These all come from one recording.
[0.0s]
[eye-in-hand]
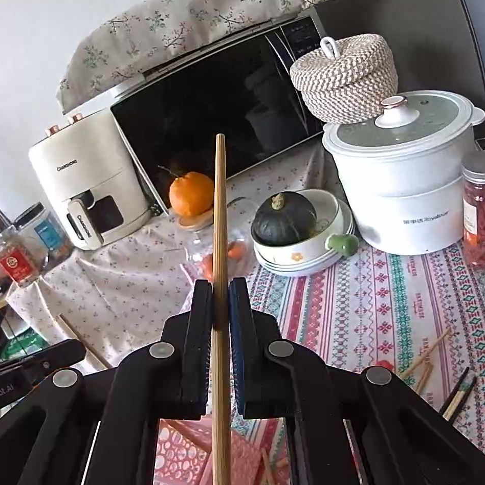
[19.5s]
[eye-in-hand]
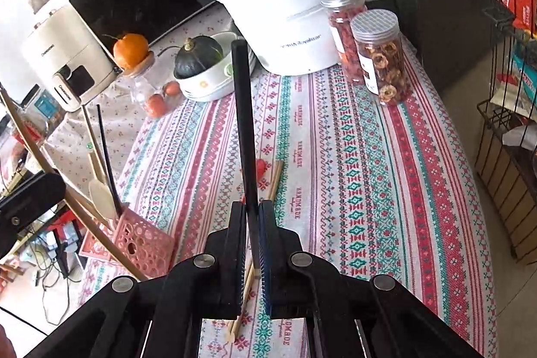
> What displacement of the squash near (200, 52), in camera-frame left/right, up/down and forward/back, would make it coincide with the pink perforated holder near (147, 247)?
3.3 cm left, 30.0 cm down, 17.8 cm back
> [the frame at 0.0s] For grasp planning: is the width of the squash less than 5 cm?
no
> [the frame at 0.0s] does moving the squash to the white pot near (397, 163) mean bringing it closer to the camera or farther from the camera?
closer
